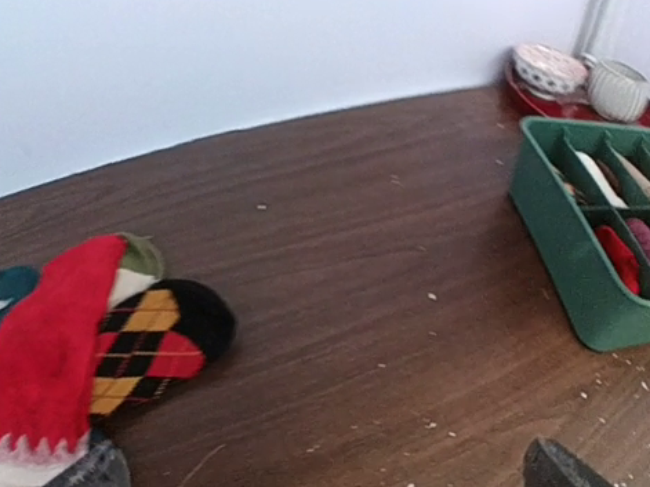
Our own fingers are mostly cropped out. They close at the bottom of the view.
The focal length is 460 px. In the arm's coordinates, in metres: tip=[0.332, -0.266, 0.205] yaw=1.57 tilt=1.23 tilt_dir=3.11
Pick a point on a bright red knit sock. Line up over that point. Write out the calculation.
Bright red knit sock: at (39, 380)
Spot straight below the gripper: below the picture
Error right in the picture ~ -0.185 m
Error up in the picture ~ 0.087 m
Picture right, in the arm's axes = (cos(yaw), sin(yaw)) = (cos(1.57), sin(1.57)) = (0.001, 1.000)
Picture up, in the arm's axes = (-sin(yaw), cos(yaw)) = (-1.000, 0.001)
Move = error right * picture right + error up * picture up = -0.185 * (0.001, 1.000) + 0.087 * (-1.000, 0.001) = (-0.087, -0.185) m
New position = tip + move = (0.332, -0.266) + (-0.087, -0.185) = (0.245, -0.451) m
Length of the move = sqrt((-0.087)**2 + (-0.185)**2) = 0.204 m
Lined up before the move (within 0.02 m)? 0.204 >= 0.02, so no
